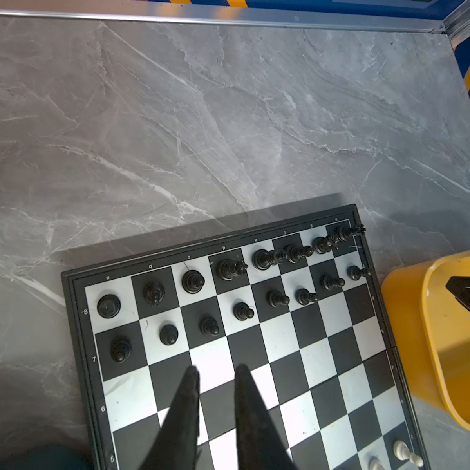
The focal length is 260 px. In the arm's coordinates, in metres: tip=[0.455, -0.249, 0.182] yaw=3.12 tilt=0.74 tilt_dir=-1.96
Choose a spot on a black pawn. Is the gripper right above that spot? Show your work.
Black pawn: pixel (168, 333)
Spot straight below the gripper: (165, 332)
Error right in the picture ≈ 0.001 m
Error up in the picture ≈ -0.001 m
Picture right, in the arm's axes = (cos(yaw), sin(yaw)) = (cos(3.12), sin(3.12)) = (-1.000, 0.022)
Picture up, in the arm's axes = (-sin(yaw), cos(yaw)) = (-0.022, -1.000)
Move = error right * picture right + error up * picture up = 0.001 * (-1.000, 0.022) + (-0.001) * (-0.022, -1.000) = (-0.001, 0.001) m
Goal = tip + move = (0.455, -0.249) + (-0.001, 0.001) = (0.454, -0.248) m
Distance to move = sqrt((-0.001)^2 + 0.001^2) = 0.001 m
Lined up (within 0.02 m)? 0.001 < 0.02, so yes
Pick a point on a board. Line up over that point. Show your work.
Board: pixel (317, 351)
Spot straight below the gripper: (165, 332)
Error right in the picture ≈ 0.156 m
Error up in the picture ≈ -0.027 m
Picture right, in the arm's axes = (cos(yaw), sin(yaw)) = (cos(3.12), sin(3.12)) = (-1.000, 0.022)
Picture up, in the arm's axes = (-sin(yaw), cos(yaw)) = (-0.022, -1.000)
Move = error right * picture right + error up * picture up = 0.156 * (-1.000, 0.022) + (-0.027) * (-0.022, -1.000) = (-0.155, 0.030) m
Goal = tip + move = (0.455, -0.249) + (-0.155, 0.030) = (0.300, -0.219) m
Distance to move = sqrt((-0.155)^2 + 0.030^2) = 0.158 m
Lined up to begin with (within 0.02 m)? 0.158 >= 0.02, so no
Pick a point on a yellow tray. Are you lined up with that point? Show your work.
Yellow tray: pixel (466, 374)
Spot straight below the gripper: (165, 332)
Error right in the picture ≈ 0.395 m
Error up in the picture ≈ -0.071 m
Picture right, in the arm's axes = (cos(yaw), sin(yaw)) = (cos(3.12), sin(3.12)) = (-1.000, 0.022)
Picture up, in the arm's axes = (-sin(yaw), cos(yaw)) = (-0.022, -1.000)
Move = error right * picture right + error up * picture up = 0.395 * (-1.000, 0.022) + (-0.071) * (-0.022, -1.000) = (-0.393, 0.080) m
Goal = tip + move = (0.455, -0.249) + (-0.393, 0.080) = (0.062, -0.169) m
Distance to move = sqrt((-0.393)^2 + 0.080^2) = 0.401 m
Lined up (within 0.02 m)? 0.401 >= 0.02, so no
